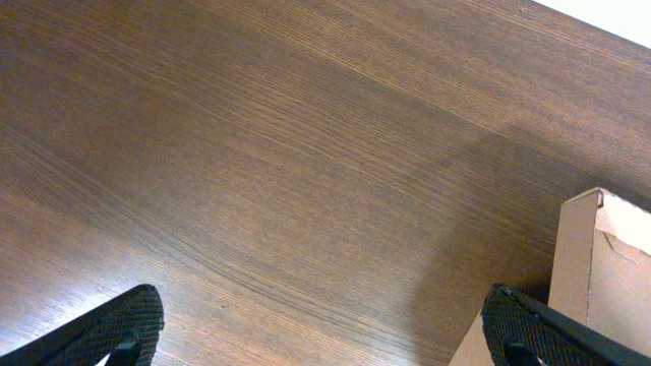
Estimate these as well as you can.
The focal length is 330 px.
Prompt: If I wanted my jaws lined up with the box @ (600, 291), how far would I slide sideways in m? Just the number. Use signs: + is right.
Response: +0.240

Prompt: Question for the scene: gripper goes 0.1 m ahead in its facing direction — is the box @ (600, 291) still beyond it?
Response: Yes

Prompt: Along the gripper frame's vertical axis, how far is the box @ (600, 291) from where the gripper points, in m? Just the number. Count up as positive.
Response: -0.138

